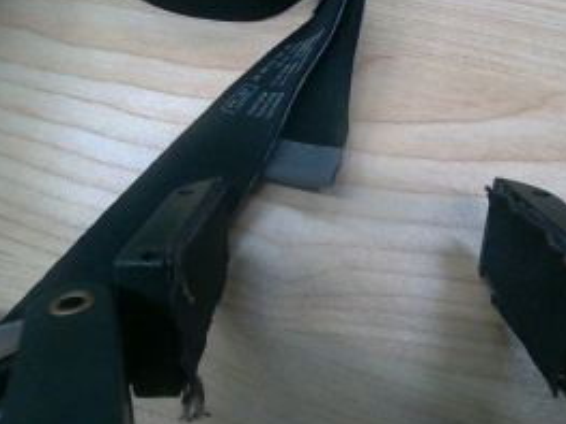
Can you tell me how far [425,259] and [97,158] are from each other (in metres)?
0.089

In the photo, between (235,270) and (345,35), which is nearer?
(235,270)

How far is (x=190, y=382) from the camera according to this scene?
0.073m

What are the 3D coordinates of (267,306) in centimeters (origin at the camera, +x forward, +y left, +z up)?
(10.6, 0.3, -2.1)

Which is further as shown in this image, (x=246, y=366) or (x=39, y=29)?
(x=39, y=29)

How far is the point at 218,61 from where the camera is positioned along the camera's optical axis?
141 mm

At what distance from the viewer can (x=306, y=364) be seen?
0.330ft

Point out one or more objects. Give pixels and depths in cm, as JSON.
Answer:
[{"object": "black strap", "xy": [285, 87], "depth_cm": 12.8}]

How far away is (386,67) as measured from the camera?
0.137 meters

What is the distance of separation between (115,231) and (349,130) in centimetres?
6.6

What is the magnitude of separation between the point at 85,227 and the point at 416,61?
10.3cm

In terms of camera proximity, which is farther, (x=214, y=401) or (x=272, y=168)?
(x=272, y=168)

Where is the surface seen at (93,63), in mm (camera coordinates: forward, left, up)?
(143, 57, 45)

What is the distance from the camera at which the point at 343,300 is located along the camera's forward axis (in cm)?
10.6

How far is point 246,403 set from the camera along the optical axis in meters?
0.098

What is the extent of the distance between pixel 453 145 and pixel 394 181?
0.020 meters

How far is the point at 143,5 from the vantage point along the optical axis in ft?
0.508

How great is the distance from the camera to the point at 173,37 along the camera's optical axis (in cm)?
14.7
